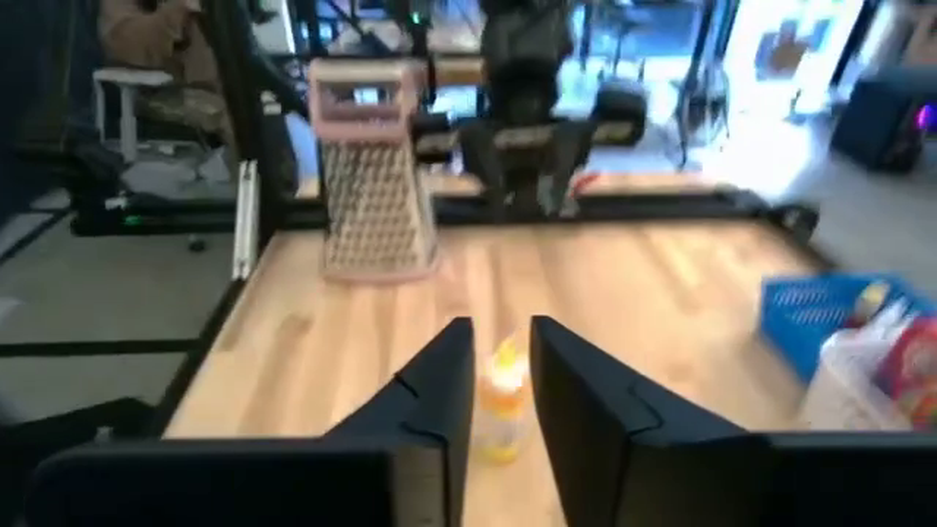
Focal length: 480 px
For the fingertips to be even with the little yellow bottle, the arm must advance 197 millimetres.
